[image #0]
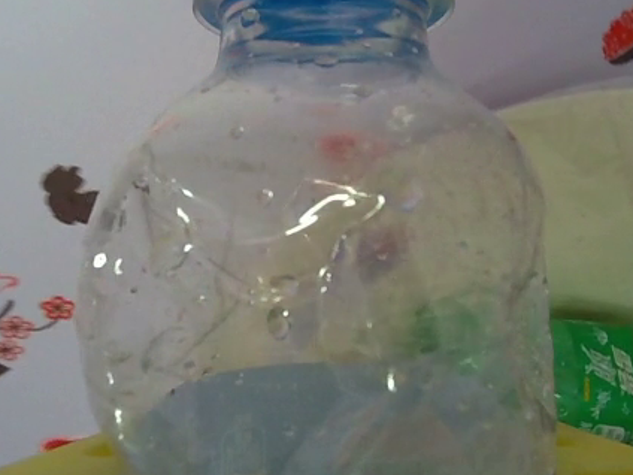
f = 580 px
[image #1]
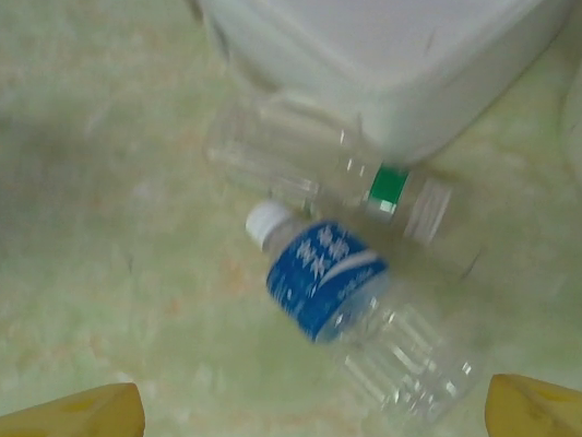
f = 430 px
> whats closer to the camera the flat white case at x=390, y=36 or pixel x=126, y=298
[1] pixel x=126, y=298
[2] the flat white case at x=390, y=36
2
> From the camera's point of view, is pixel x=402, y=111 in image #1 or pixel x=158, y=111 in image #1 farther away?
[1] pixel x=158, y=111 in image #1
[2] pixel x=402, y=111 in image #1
1
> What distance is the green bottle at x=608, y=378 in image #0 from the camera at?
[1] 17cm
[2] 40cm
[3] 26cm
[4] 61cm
3
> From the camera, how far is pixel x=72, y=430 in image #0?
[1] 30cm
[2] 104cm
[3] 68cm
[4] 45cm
4
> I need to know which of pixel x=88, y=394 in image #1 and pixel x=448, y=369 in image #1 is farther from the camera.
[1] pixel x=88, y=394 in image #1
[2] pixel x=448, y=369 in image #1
2
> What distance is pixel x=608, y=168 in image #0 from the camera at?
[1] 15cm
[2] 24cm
2
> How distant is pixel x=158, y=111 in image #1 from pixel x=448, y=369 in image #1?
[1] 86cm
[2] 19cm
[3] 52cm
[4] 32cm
4
